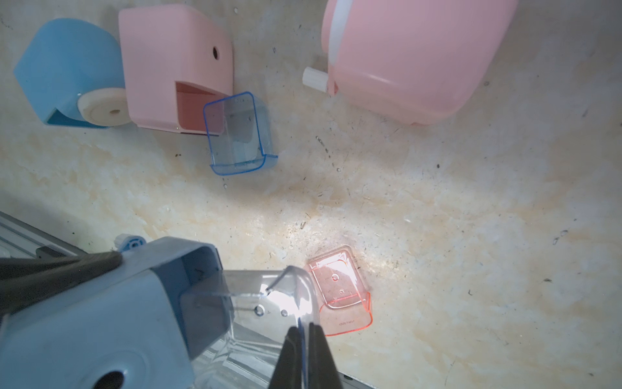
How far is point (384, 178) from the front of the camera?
0.18 metres

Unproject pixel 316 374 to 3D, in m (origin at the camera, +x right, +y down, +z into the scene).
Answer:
(0.003, 0.048, 0.067)

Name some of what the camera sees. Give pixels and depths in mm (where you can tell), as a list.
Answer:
- clear tray (270, 303)
- orange tray (340, 296): 220 mm
- blue-edged tray (238, 131): 204 mm

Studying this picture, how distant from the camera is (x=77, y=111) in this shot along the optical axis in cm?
18.8

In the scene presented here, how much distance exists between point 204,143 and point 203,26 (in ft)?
0.32

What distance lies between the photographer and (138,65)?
0.16 meters

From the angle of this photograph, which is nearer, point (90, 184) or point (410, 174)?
point (410, 174)

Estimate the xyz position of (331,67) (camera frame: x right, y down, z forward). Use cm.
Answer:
(1.4, -7.0, 11.8)

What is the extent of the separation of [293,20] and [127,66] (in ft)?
0.42

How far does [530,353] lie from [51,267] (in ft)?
1.07

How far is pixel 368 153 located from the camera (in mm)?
180

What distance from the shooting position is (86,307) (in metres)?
0.07

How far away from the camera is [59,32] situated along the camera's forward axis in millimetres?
172

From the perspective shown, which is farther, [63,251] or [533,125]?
[63,251]

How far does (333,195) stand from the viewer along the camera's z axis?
19.7 cm

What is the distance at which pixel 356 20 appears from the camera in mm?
97

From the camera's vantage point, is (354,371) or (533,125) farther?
(354,371)

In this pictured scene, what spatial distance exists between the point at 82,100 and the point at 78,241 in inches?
10.01
